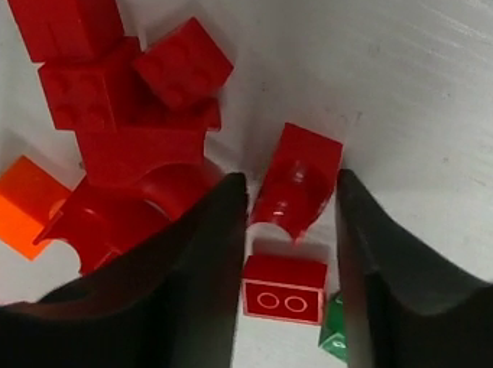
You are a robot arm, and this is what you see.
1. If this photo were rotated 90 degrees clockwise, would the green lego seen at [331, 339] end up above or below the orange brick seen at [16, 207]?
Below.
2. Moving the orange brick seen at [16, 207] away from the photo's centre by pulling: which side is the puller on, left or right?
Left.
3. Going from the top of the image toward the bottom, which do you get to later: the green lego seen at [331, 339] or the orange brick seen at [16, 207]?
The green lego.
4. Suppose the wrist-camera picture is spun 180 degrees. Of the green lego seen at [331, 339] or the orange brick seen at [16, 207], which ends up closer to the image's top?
The green lego.
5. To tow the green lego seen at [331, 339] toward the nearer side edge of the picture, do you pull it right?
Yes.
